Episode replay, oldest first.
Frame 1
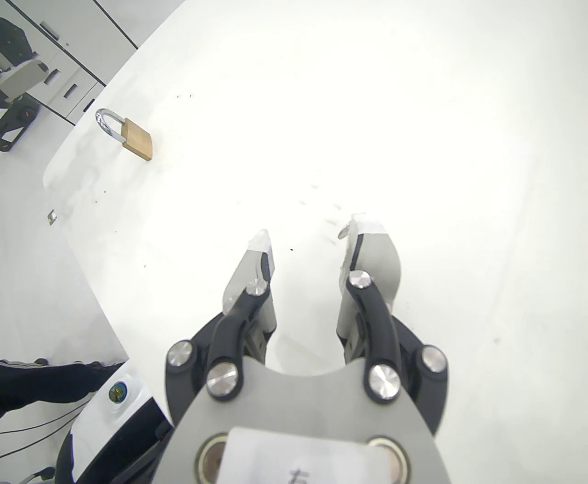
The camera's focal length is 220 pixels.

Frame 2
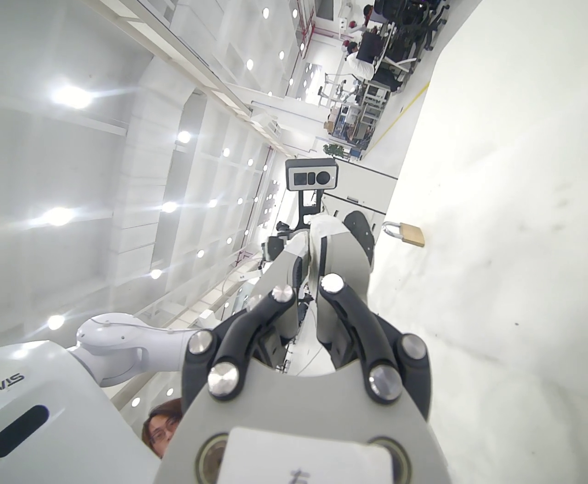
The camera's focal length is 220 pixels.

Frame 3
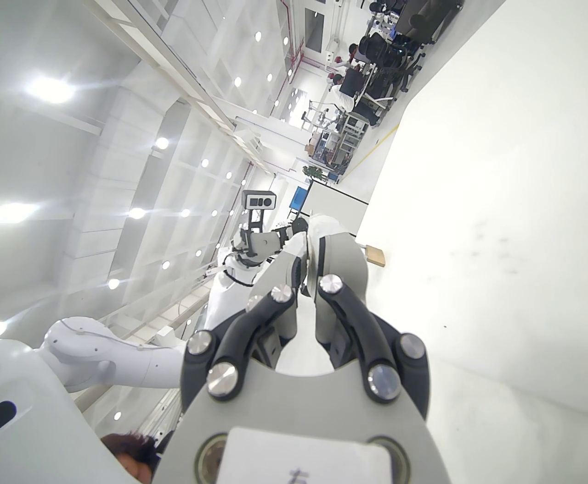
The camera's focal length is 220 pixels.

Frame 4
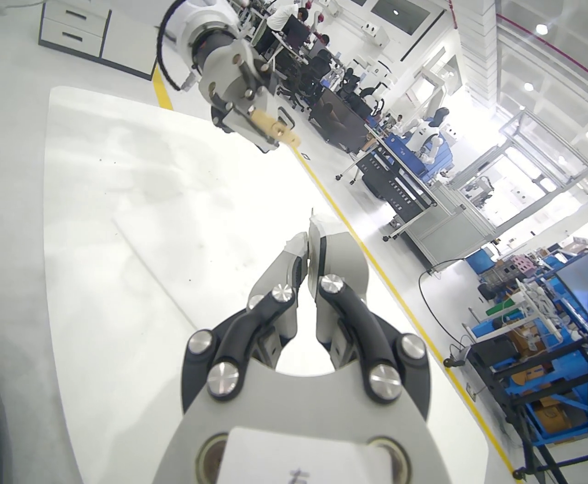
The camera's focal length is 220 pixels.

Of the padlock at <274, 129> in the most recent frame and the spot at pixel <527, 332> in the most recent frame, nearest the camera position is the padlock at <274, 129> in the most recent frame.
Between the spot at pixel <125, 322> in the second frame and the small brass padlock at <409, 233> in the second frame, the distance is fifty-seven centimetres.
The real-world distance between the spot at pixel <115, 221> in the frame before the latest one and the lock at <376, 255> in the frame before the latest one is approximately four hundred eighteen centimetres.
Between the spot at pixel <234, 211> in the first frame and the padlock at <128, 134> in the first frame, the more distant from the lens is the padlock at <128, 134> in the first frame.
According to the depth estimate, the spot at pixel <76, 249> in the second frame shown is two hundred eighty-one centimetres from the camera.
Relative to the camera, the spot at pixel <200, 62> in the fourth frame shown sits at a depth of twenty-five centimetres.
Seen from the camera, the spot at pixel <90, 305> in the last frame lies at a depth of twenty-two centimetres.
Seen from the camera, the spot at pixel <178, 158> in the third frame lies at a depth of four hundred ten centimetres.
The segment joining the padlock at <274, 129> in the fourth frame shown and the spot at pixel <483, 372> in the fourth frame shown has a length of two hundred forty-nine centimetres.
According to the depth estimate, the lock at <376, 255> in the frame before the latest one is forty centimetres from the camera.
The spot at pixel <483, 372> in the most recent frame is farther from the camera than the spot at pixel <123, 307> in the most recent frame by one hundred forty-six centimetres.
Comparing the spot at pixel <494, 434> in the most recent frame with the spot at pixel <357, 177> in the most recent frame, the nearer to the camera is the spot at pixel <494, 434> in the most recent frame.
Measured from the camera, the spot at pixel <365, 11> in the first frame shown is twenty-two centimetres away.
